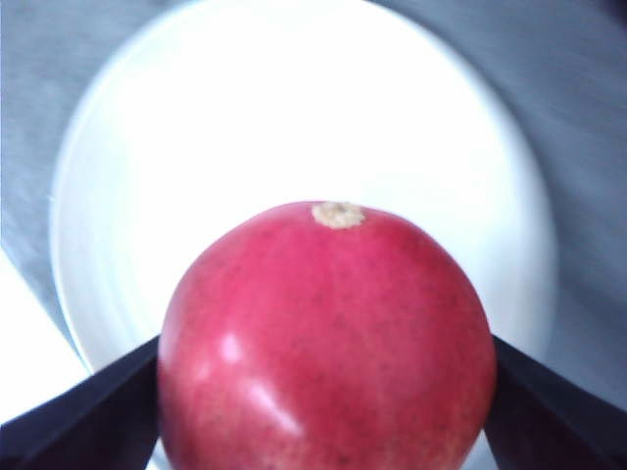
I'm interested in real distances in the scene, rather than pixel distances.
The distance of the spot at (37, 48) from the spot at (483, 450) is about 254 millimeters.
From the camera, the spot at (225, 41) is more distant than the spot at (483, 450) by 94 millimeters.
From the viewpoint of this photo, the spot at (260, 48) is 191 millimeters away.
